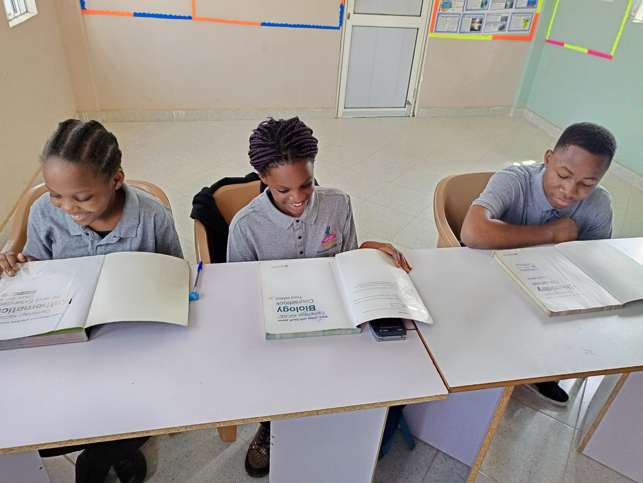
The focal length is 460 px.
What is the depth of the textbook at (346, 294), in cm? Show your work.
Opposite edges: (262, 302), (413, 284)
Real span ≈ 38.6 cm
Span in pixels = √((413 - 262)² + (302 - 284)²) = 152 px
Distance = focal length × real span / span in pixels = 460 × 38.6 / 152 = 116.8 cm
